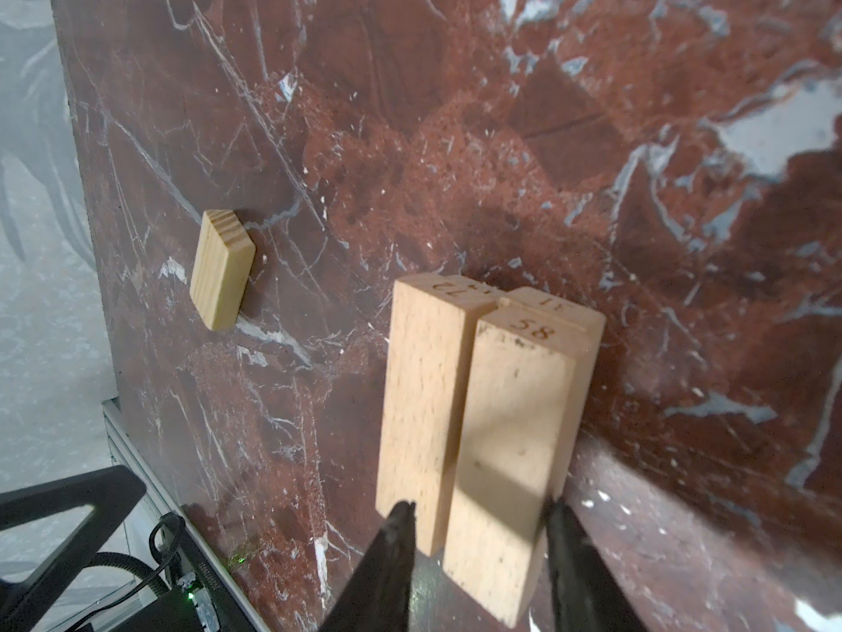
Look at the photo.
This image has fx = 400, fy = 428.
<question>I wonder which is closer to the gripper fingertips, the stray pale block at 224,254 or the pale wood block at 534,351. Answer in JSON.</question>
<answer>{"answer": "pale wood block"}</answer>
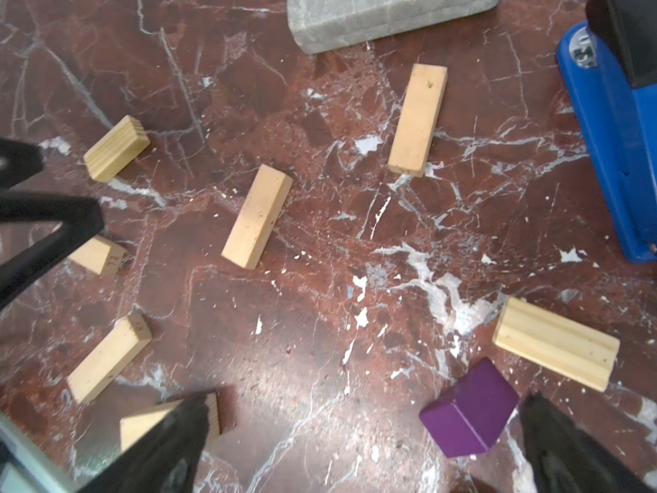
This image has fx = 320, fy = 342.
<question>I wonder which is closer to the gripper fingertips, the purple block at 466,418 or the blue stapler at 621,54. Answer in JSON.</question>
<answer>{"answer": "purple block"}</answer>
